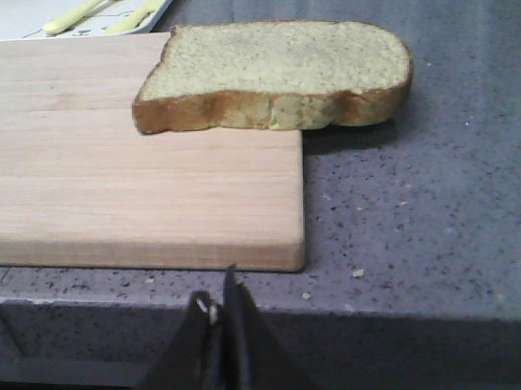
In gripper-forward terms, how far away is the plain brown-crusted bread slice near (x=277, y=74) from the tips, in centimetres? ~15.6 centimetres.
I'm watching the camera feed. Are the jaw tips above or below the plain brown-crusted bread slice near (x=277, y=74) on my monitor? Below.
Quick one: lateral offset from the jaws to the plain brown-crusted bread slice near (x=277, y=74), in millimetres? Right by 30 millimetres.
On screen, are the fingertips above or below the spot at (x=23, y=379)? Above.
